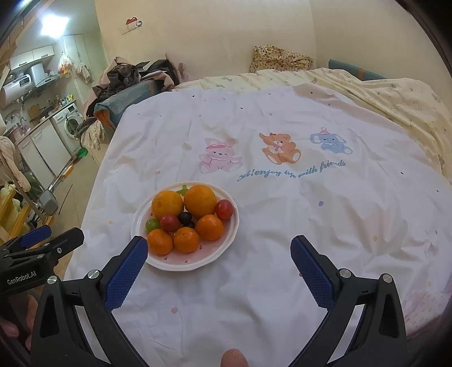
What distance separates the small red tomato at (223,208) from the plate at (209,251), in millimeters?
76 mm
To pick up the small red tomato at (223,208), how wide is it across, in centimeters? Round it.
3 cm
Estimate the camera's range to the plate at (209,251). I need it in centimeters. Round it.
26 cm
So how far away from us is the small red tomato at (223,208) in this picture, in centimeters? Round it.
29 cm
